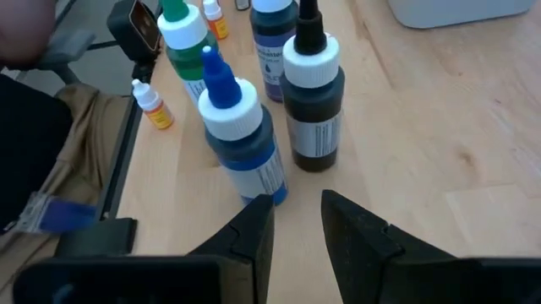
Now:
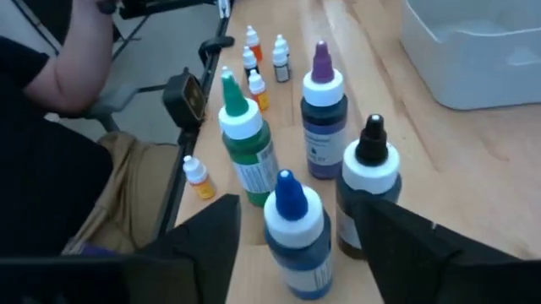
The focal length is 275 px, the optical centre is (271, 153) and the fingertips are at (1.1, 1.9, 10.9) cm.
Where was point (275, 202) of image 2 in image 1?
[207, 90]
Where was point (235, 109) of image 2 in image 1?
[174, 13]
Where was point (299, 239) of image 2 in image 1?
[235, 129]
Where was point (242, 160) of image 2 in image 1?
[189, 75]
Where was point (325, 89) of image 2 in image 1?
out of view
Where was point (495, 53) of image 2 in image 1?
out of view
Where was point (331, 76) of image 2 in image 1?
out of view
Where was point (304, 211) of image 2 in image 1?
[238, 98]
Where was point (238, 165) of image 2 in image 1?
[187, 82]
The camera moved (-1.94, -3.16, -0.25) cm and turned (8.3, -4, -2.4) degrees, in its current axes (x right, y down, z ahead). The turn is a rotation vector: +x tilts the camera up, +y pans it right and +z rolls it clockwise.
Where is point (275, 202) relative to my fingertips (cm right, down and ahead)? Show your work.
In image 1: (207, 90)
Lens distortion: small
Without the rotation = (207, 90) rotated by (-8.3, 4, 2.4) degrees = (230, 129)
Shift in y = 129 - 202 = -73 px
Pixels from centre = 129 - 153 = -24 px
Depth = (focal length · move down - pixels from centre · move ahead) / shift = (275 · (-3.16) - (-24) · (-0.25)) / (-73) = (-869 - 6) / (-73) = -875 / (-73) = 12.0 cm
Right of the camera = (x - centre x) · depth / focal length = (275 - 271) · 12.0 / 275 = 0.2 cm
Down from the camera = (y - centre y) · depth / focal length = (202 - 153) · 12.0 / 275 = 2.1 cm
From the fingertips = (right, down, depth) - fingertips = (0.2, 2.1, 12.0) - (1.1, 1.9, 10.9) = (-0.9, 0.2, 1.1) cm
Would closing now pinch that exact spot? maybe
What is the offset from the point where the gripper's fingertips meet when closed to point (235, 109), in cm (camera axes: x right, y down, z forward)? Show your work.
In image 1: (174, 13)
Lens distortion: small
Without the rotation = (174, 13) rotated by (-8.3, 4, 2.4) degrees = (205, 59)
Shift in y = 59 - 109 = -50 px
Pixels from centre = 59 - 153 = -94 px
Depth = (focal length · move down - pixels from centre · move ahead) / shift = (275 · (-3.16) - (-94) · (-0.25)) / (-50) = (-869 - 23.5) / (-50) = -892.5 / (-50) = 17.9 cm
Right of the camera = (x - centre x) · depth / focal length = (235 - 271) · 17.9 / 275 = -2.3 cm
Down from the camera = (y - centre y) · depth / focal length = (109 - 153) · 17.9 / 275 = -2.9 cm
From the fingertips = (right, down, depth) - fingertips = (-2.3, -2.9, 17.9) - (1.1, 1.9, 10.9) = (-3.4, -4.8, 7.0) cm
Would closing now pinch that exact spot? no
